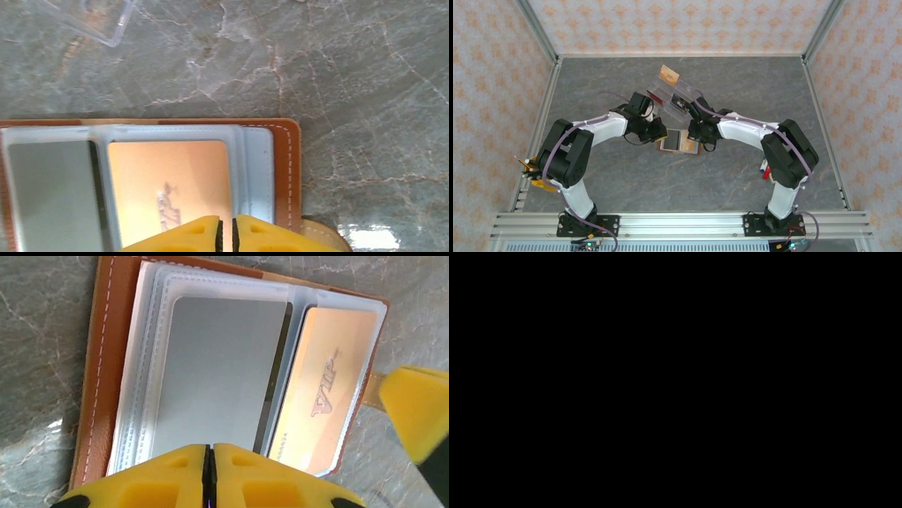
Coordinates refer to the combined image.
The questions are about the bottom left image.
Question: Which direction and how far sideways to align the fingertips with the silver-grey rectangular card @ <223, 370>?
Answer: right by 0.4 centimeters

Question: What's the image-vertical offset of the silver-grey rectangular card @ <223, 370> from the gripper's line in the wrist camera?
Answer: up by 0.8 centimeters

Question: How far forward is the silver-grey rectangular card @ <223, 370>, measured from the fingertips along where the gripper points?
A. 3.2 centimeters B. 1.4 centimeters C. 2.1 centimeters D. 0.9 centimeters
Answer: A. 3.2 centimeters

